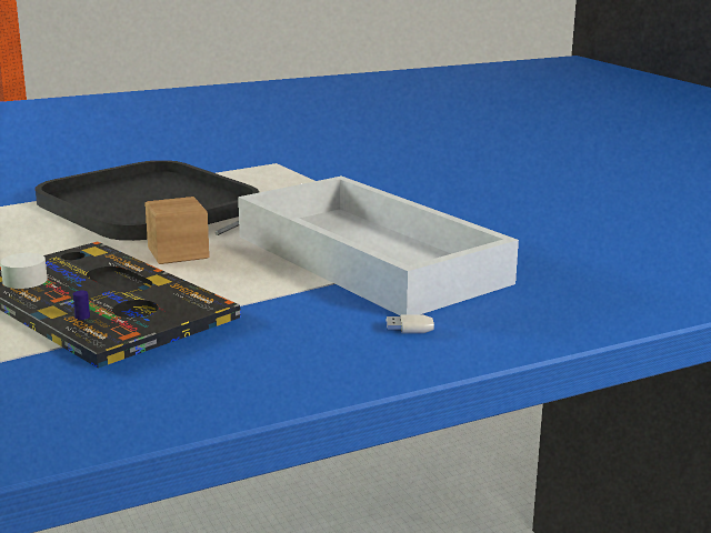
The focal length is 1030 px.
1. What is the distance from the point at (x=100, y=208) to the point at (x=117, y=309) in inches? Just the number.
9.1
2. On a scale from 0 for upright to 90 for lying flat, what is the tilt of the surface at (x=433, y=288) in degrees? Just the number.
0
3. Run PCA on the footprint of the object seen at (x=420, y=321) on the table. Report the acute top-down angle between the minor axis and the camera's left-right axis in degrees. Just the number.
88
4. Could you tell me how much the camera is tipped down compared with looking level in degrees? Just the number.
21
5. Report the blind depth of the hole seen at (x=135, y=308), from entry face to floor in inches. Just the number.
0.2
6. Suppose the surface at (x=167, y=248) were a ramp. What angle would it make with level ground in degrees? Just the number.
90
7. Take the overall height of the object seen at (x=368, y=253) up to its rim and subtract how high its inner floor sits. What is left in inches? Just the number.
1.0
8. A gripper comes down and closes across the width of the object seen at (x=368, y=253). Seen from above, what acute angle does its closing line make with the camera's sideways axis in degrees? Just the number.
38
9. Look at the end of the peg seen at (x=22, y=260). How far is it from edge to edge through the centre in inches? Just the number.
1.1
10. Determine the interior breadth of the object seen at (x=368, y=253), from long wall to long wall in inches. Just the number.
3.4
